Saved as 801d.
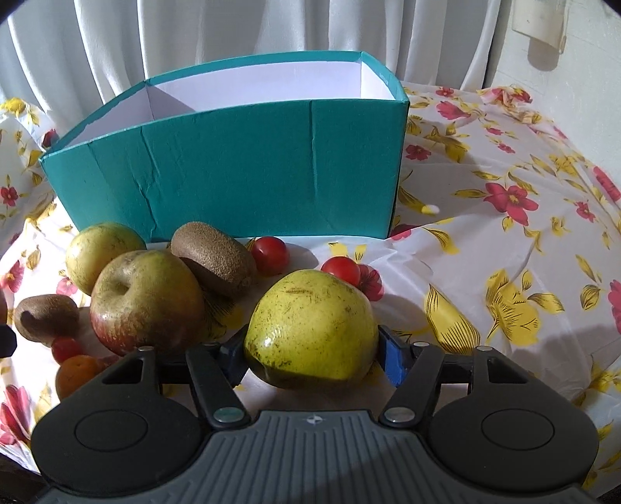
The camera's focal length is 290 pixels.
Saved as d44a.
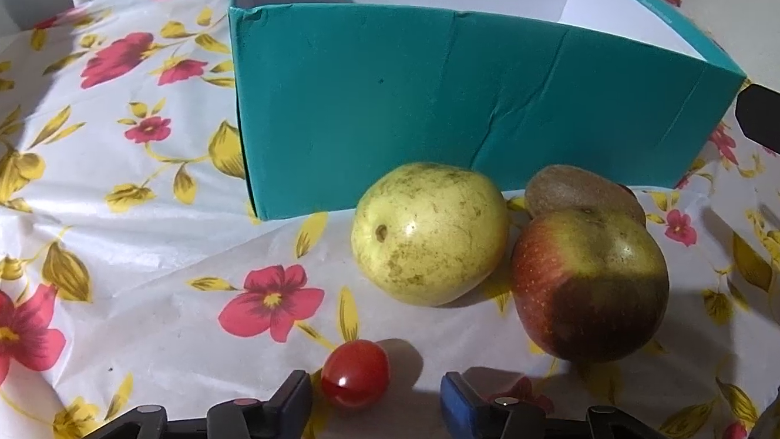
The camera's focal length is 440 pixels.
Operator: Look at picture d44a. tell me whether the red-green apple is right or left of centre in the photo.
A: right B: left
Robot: A
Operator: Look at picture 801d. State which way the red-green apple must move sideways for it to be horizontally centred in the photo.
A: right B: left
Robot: A
